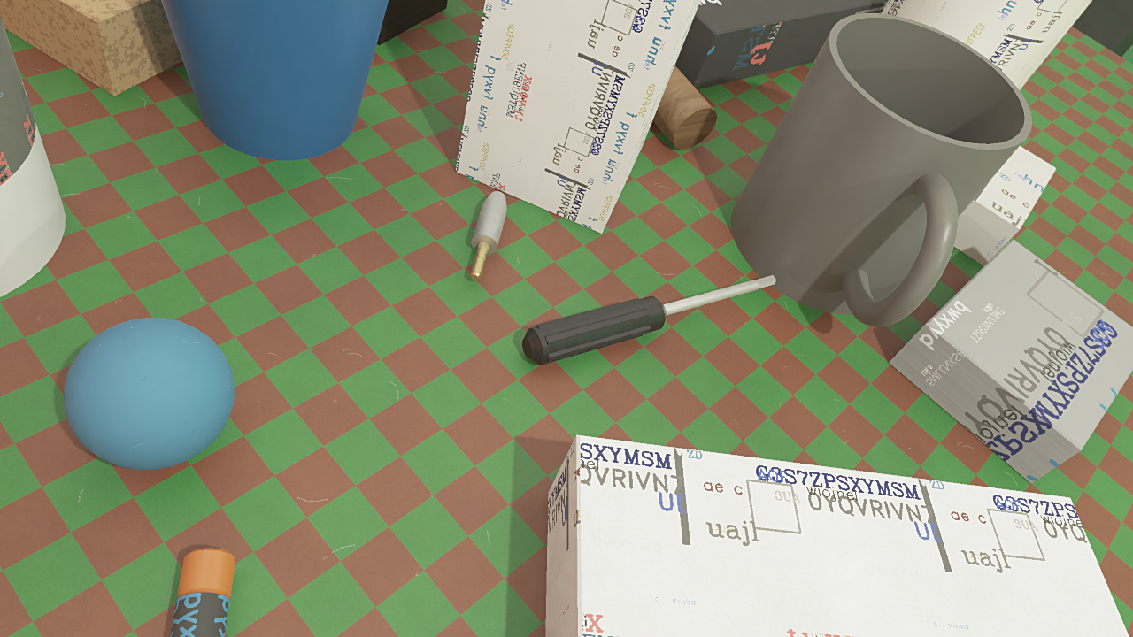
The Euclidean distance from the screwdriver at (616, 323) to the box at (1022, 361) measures 0.161 m.
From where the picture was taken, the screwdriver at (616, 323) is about 0.296 m away.
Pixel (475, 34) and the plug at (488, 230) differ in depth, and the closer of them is the plug at (488, 230).
